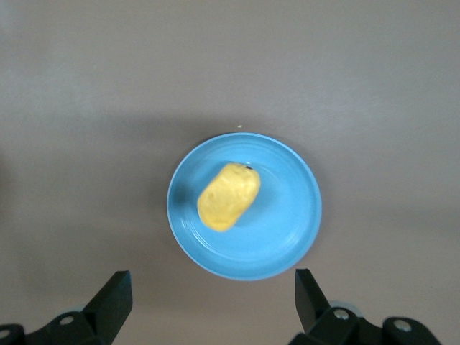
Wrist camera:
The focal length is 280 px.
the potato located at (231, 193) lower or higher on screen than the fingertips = higher
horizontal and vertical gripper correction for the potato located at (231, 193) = 0.012 m right, 0.015 m up
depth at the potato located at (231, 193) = 0.337 m
